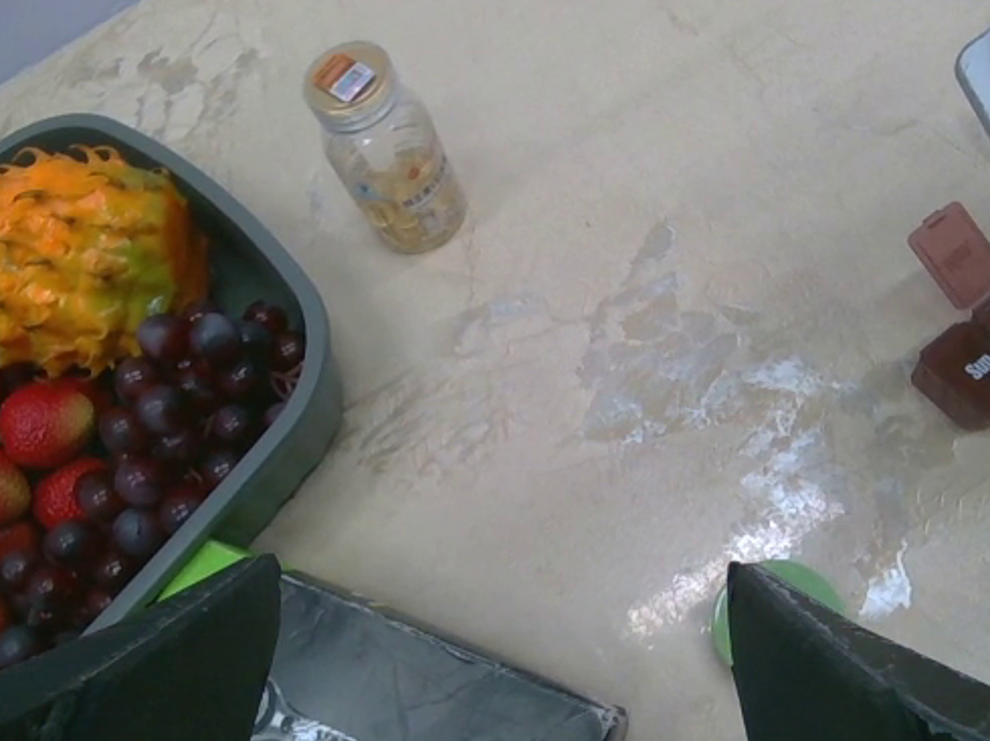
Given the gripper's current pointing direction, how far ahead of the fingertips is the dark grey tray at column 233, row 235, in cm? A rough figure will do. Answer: 25 cm in the pointing direction.
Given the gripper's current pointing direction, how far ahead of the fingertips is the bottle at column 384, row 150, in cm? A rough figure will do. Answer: 25 cm in the pointing direction.
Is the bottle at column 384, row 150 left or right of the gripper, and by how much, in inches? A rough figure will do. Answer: 2 in to the left to line up with the bottle at column 384, row 150.
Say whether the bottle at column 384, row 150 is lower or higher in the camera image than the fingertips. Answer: The bottle at column 384, row 150 is higher in the camera image.
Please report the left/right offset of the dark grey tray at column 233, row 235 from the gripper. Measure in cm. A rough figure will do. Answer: I'd say 14 cm to the left.
